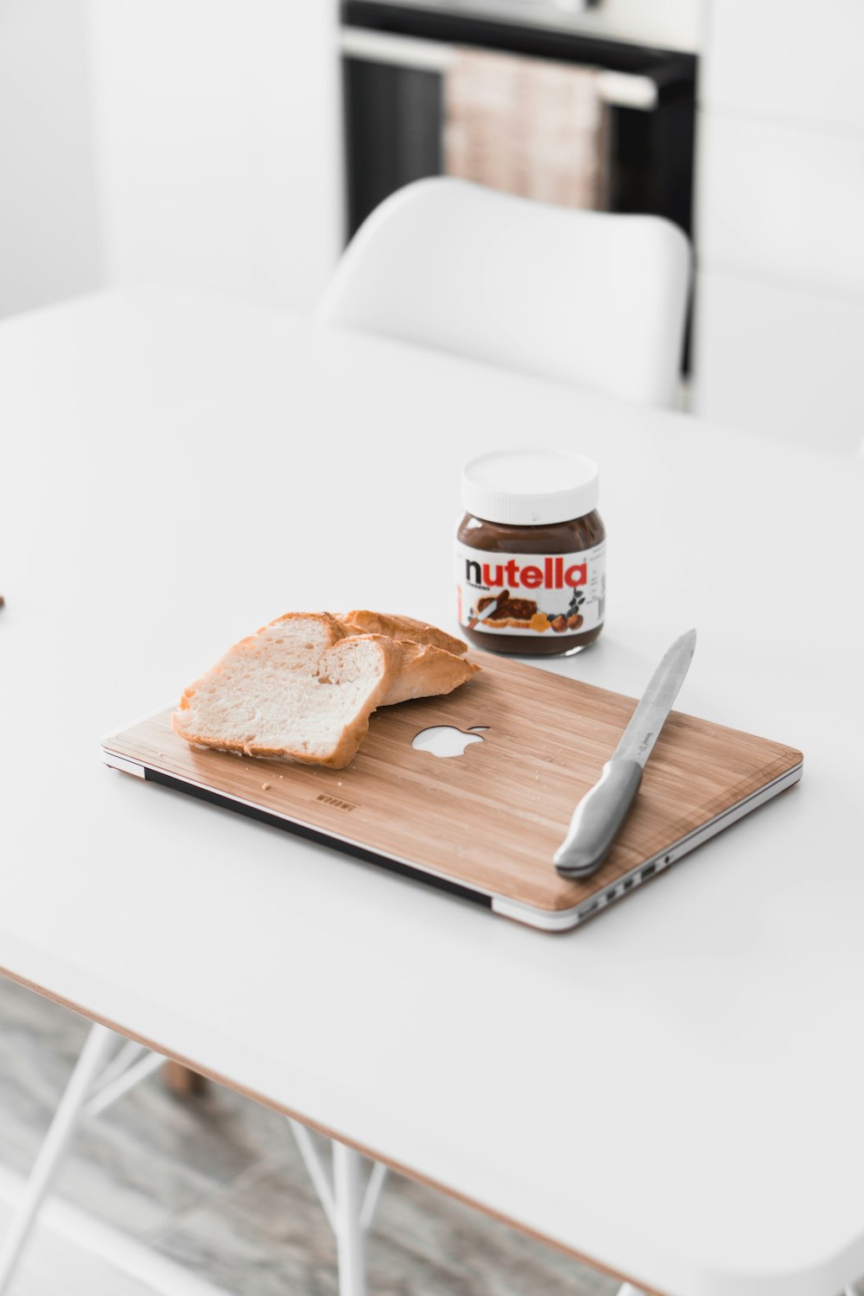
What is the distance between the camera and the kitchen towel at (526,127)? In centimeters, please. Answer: 369.5 cm
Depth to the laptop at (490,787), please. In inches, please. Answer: 53.1 in
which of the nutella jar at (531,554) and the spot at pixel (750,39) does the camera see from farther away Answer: The spot at pixel (750,39)
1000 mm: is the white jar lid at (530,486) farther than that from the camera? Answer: Yes
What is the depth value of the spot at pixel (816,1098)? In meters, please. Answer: 1.161 m
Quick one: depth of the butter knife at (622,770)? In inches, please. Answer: 52.2 in
